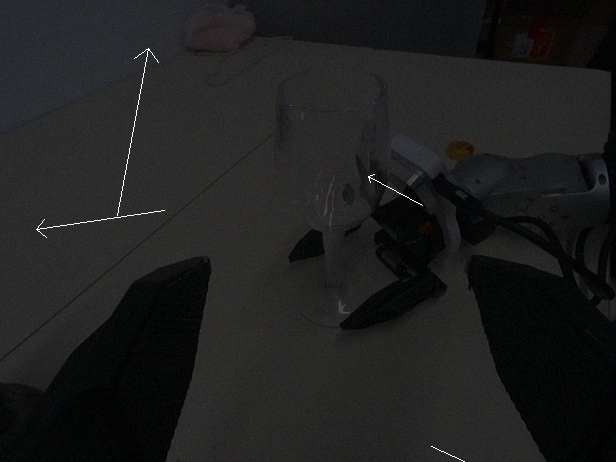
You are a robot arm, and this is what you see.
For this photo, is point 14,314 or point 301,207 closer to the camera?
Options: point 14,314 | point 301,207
point 301,207
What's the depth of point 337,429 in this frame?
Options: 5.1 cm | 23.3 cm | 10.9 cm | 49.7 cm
23.3 cm
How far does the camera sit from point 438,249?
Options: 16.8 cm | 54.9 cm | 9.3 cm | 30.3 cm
30.3 cm
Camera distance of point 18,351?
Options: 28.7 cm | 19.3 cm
28.7 cm
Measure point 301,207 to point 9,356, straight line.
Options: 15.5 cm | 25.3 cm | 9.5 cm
25.3 cm
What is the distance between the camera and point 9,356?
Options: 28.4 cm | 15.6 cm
28.4 cm
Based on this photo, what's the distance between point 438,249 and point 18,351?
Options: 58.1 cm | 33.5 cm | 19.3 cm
33.5 cm
